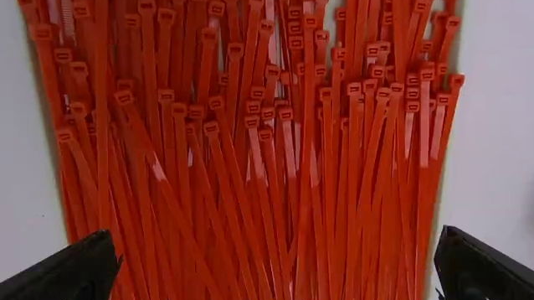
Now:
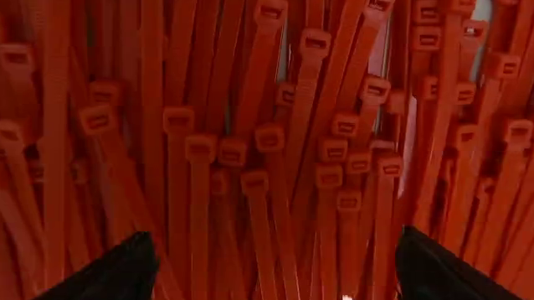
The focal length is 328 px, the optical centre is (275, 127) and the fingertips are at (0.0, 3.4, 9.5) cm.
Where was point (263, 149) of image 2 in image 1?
[213, 108]
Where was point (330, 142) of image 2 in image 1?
[250, 102]
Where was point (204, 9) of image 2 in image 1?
[175, 37]
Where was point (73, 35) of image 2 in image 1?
[107, 55]
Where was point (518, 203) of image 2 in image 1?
[364, 131]
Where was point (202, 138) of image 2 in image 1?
[179, 104]
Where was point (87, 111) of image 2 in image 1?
[118, 93]
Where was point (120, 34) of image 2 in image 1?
[131, 53]
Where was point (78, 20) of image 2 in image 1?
[109, 48]
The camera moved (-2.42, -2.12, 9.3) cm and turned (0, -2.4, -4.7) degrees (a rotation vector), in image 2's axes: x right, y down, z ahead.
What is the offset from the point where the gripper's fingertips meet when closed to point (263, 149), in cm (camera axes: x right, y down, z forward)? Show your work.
In image 1: (213, 108)
Lens distortion: small
With the camera's turn undone = (213, 108) rotated by (0, 2.4, 4.7) degrees = (229, 104)
Shift in y = 104 - 149 = -45 px
Pixels from centre = 104 - 127 = -23 px
Depth = (focal length * move down - pixels from centre * move ahead) / shift = (328 * (-2.12) - (-23) * 9.3) / (-45) = (-695.36 - (-213.9)) / (-45) = -481.46 / (-45) = 10.7 cm
Right of the camera = (x - centre x) * depth / focal length = (263 - 275) * 10.7 / 328 = -0.4 cm
Down from the camera = (y - centre y) * depth / focal length = (149 - 127) * 10.7 / 328 = 0.7 cm
From the fingertips = (right, down, depth) - fingertips = (-0.4, 0.7, 10.7) - (0.0, 3.4, 9.5) = (-0.4, -2.7, 1.2) cm
Would the fingertips close on that exact spot? no
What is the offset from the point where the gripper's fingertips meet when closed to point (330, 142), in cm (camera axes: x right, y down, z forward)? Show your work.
In image 1: (250, 102)
Lens distortion: small
With the camera's turn undone = (250, 102) rotated by (0, 2.4, 4.7) degrees = (266, 101)
Shift in x = 266 - 330 = -64 px
Pixels from centre = 266 - 275 = -9 px
Depth = (focal length * move right - pixels from centre * move ahead) / shift = (328 * (-2.42) - (-9) * 9.3) / (-64) = (-793.76 - (-83.7)) / (-64) = -710.06 / (-64) = 11.1 cm
Right of the camera = (x - centre x) * depth / focal length = (330 - 275) * 11.1 / 328 = 1.9 cm
Down from the camera = (y - centre y) * depth / focal length = (142 - 127) * 11.1 / 328 = 0.5 cm
From the fingertips = (right, down, depth) - fingertips = (1.9, 0.5, 11.1) - (0.0, 3.4, 9.5) = (1.9, -2.9, 1.6) cm
Would the fingertips close on that exact spot? no
